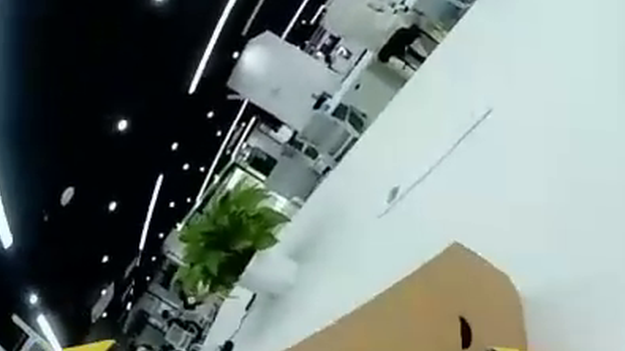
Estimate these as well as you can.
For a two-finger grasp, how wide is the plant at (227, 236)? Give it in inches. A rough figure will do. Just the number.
8
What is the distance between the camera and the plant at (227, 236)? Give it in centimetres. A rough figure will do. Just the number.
86
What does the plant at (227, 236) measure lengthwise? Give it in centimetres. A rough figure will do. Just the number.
38
